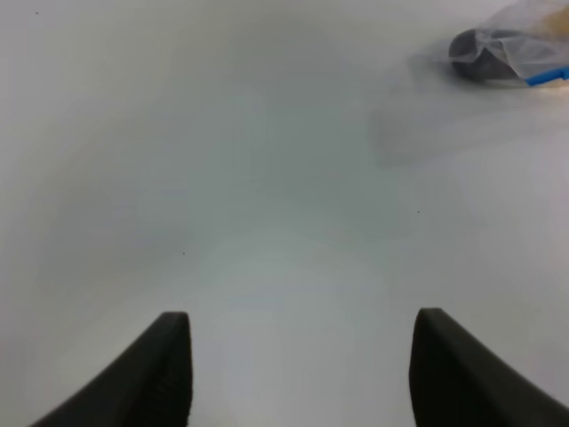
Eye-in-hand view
Given 30 cm, is the point at <41, 221> nearer the camera than that? Return JSON. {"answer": false}
Need depth of the bag at <498, 53> from the camera. I need it in cm. Return JSON. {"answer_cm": 50.2}
So how far away from us is the point at <169, 367> in this picture? I need it in cm. Return JSON. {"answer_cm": 10.4}
Who's farther from the camera here, the point at <271, 404> or the point at <428, 160>? Return JSON. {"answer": "point at <428, 160>"}
Check which of the point at <174, 124> and the point at <318, 241> is farther from the camera. Return JSON. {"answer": "point at <174, 124>"}
If I'm looking through this camera, how far away is the point at <518, 131>? I need it in cm. Return JSON. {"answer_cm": 48.3}
